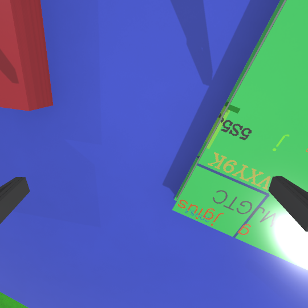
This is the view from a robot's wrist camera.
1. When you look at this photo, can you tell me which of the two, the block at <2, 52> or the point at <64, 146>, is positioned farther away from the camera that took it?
point at <64, 146>
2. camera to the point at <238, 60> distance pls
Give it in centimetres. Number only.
10.4
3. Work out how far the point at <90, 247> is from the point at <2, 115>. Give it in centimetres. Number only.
13.6
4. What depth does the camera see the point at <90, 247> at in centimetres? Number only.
18.4
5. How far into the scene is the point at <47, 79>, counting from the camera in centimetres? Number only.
12.6
